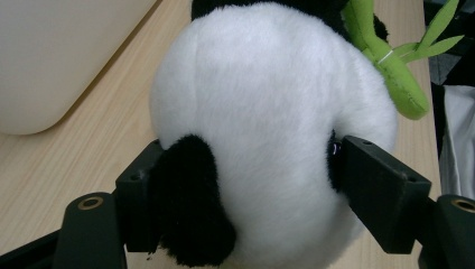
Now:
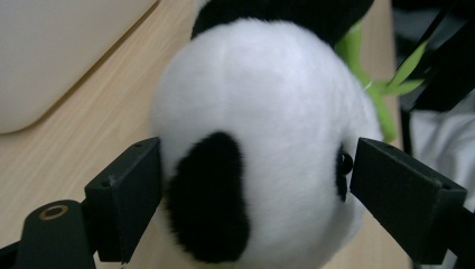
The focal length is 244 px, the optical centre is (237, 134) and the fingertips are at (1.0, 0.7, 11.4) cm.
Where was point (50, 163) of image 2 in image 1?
[76, 160]
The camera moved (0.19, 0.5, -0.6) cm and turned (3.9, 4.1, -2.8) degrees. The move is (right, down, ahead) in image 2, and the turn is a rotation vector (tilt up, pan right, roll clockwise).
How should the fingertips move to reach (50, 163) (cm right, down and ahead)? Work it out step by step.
Same point in image 1: (76, 160)
Lens distortion: small
With the camera's turn undone = (76, 160) rotated by (-3.9, -4.1, 2.8) degrees = (46, 170)
Parallax in y = 170 - 163 = 7 px, too small to triangulate
Depth by eye ≈ 19.0 cm
Right of the camera ≈ -14.7 cm
Down from the camera ≈ 2.2 cm
Offset = (right, down, depth) - fingertips = (-14.7, 2.2, 19.0) - (1.0, 0.7, 11.4) = (-15.7, 1.5, 7.6) cm
Would closing now pinch that exact spot? no
